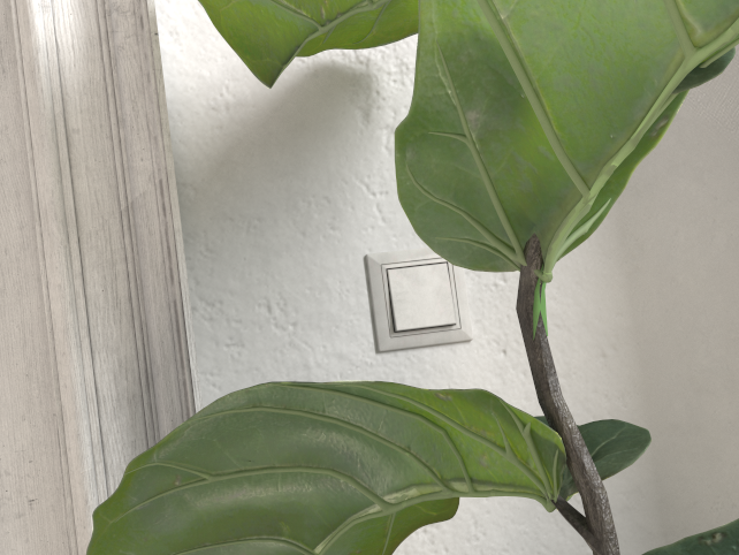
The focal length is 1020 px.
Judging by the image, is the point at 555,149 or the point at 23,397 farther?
the point at 23,397

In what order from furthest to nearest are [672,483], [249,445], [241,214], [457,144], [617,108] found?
[672,483]
[241,214]
[249,445]
[457,144]
[617,108]

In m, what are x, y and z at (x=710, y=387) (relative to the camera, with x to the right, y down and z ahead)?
(0.29, 0.09, 0.89)

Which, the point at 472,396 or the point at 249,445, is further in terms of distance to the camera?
the point at 249,445

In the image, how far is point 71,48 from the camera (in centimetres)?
79

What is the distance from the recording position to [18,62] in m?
0.79

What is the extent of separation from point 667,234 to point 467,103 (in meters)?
0.49

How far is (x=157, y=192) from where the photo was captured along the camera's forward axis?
769mm

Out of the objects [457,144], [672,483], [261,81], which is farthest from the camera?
[672,483]

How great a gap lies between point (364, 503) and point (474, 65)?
0.26 metres

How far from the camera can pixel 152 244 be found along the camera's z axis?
77 centimetres

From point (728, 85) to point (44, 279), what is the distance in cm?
60

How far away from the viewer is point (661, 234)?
890 mm

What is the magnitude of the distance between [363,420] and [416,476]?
40mm

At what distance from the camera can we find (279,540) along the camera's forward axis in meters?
0.61

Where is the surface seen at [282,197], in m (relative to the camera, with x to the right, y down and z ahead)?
(-0.07, -0.06, 0.82)

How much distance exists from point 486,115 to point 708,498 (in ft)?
1.79

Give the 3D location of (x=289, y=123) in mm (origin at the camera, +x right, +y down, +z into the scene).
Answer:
(-65, -125, 831)

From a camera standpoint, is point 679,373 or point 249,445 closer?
point 249,445

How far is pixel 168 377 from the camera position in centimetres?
76

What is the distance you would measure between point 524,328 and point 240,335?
379 mm

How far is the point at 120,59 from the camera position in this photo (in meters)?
0.78

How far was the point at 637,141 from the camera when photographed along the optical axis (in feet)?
1.35
